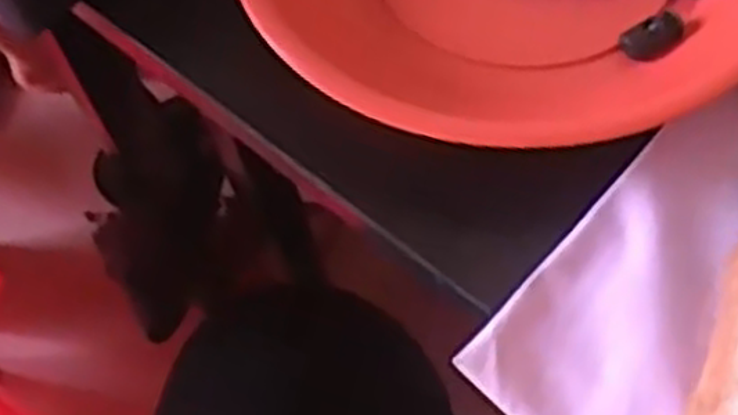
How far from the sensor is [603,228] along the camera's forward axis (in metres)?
0.30

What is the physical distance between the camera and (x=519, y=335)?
28.7 centimetres

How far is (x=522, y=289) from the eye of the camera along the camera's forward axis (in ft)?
0.96

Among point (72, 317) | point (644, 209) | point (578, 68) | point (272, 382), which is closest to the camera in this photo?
point (644, 209)

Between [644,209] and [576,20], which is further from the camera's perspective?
[576,20]

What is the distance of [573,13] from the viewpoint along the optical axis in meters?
0.34

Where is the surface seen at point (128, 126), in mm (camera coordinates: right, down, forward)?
(-184, -63, 826)

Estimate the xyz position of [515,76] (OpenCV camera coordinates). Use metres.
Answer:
(0.047, -0.042, 0.329)

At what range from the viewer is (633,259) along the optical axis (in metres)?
0.29

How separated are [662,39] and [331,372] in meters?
0.31

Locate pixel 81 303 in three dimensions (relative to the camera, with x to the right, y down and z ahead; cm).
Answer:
(-33.1, 11.1, 126.0)

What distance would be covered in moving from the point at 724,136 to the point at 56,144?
3.628 feet

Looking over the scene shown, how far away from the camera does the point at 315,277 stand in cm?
58.0

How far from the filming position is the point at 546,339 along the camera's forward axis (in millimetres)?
286

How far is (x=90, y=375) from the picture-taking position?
1245mm

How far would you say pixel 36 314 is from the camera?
123.4 centimetres

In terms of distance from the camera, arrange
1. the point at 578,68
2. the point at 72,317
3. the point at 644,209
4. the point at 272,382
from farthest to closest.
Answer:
the point at 72,317, the point at 272,382, the point at 578,68, the point at 644,209

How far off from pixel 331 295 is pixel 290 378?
0.05 meters

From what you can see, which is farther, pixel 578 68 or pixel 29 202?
pixel 29 202

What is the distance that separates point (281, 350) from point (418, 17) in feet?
0.89

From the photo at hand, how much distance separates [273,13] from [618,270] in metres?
0.13

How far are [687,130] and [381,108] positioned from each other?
0.09 m

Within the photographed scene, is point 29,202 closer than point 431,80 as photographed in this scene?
No
